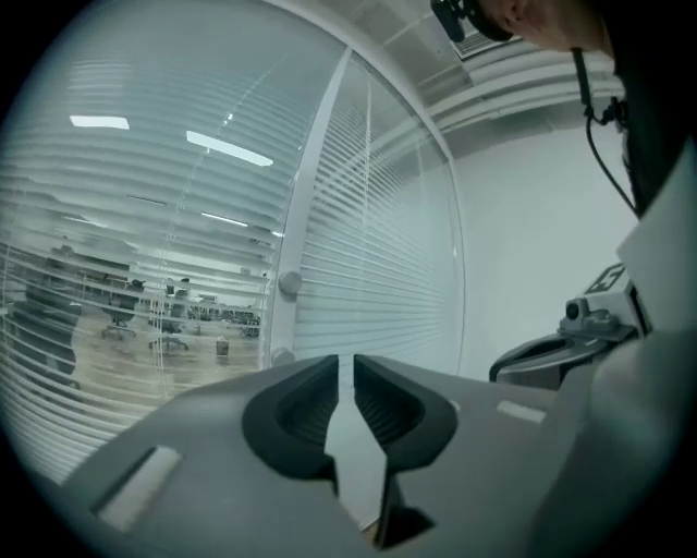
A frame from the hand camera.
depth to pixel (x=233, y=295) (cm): 19
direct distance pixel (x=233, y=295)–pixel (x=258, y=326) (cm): 5
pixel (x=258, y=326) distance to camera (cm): 21
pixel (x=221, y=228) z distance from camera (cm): 18
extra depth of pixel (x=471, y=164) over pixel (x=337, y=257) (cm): 60
